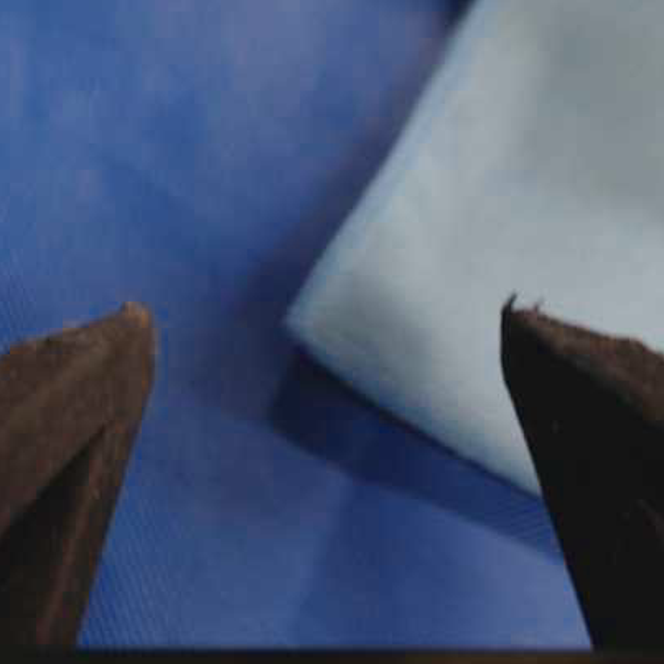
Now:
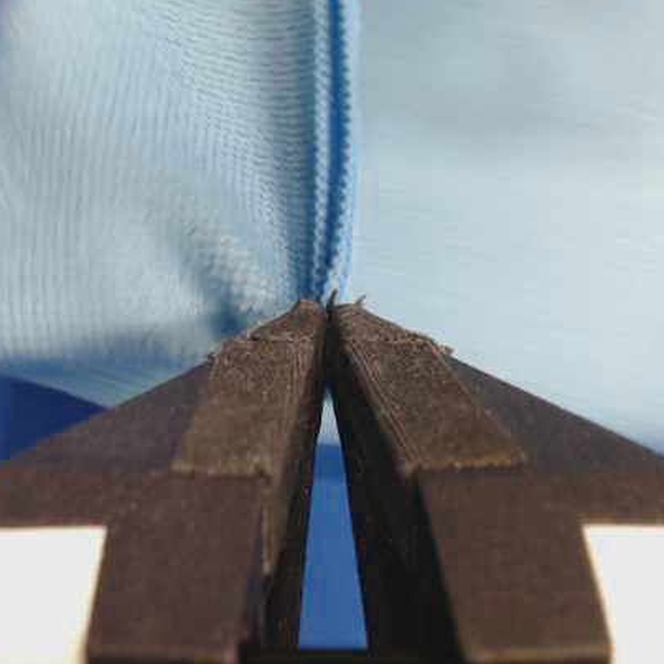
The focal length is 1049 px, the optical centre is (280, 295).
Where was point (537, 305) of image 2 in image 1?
out of view
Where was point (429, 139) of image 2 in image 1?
out of view
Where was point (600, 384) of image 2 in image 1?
out of view
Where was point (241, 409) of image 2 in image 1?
moved
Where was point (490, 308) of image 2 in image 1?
out of view
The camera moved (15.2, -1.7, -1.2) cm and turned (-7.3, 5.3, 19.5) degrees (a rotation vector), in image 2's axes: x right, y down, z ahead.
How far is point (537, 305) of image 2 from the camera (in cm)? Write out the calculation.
In image 1: out of view, so can't triangulate
Depth ≈ 19.8 cm
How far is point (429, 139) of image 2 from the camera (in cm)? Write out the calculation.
In image 1: out of view, so can't triangulate
Depth ≈ 20.7 cm
